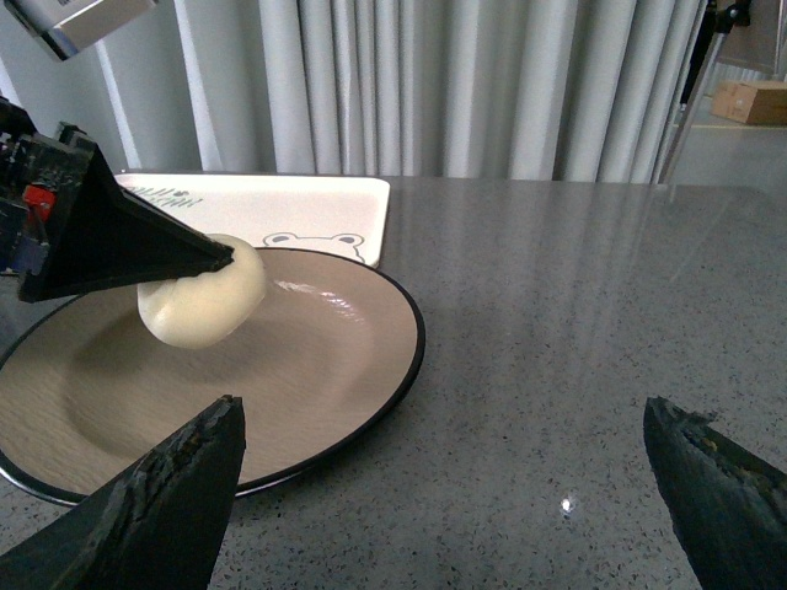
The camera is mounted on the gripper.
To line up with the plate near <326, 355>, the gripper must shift left.
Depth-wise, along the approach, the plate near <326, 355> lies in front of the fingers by 17.3 centimeters.
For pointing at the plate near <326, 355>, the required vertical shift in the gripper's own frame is down.
